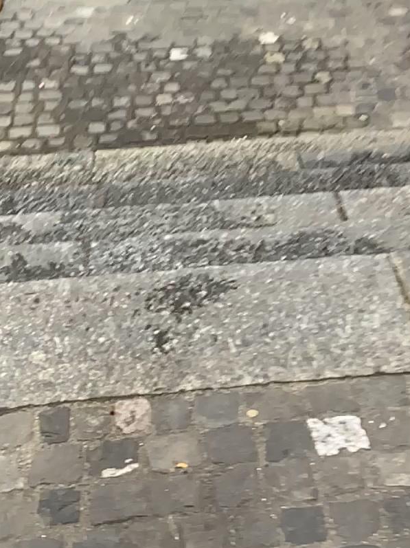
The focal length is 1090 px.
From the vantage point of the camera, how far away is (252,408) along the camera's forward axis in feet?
7.21

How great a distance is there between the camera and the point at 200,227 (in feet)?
9.83

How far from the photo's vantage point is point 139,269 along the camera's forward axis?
2.66m

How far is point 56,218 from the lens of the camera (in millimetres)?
3331

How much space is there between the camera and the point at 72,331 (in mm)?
2399

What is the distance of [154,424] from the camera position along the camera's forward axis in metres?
2.17

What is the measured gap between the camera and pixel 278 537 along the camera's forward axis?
1937 mm

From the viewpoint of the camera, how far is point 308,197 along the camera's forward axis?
331 cm

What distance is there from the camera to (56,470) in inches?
81.9

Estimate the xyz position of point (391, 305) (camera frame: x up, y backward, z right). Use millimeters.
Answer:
(-69, -2422, 412)
